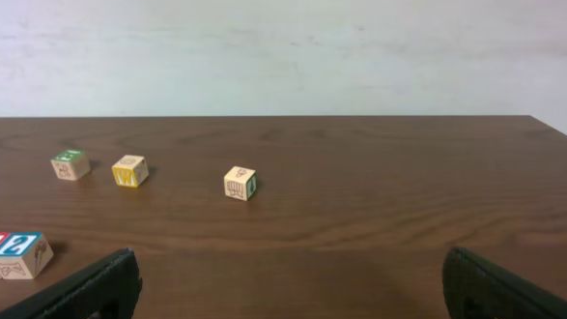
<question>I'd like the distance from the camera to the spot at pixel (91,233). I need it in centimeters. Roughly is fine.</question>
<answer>34 cm</answer>
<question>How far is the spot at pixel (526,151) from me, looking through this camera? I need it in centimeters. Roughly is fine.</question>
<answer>50 cm</answer>
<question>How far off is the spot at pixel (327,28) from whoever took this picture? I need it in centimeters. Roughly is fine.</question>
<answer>56 cm</answer>
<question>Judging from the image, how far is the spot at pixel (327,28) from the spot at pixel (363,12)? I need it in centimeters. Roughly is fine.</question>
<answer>7 cm</answer>
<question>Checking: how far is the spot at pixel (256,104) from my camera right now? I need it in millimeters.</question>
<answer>627 mm</answer>
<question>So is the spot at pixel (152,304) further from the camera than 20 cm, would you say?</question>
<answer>yes</answer>
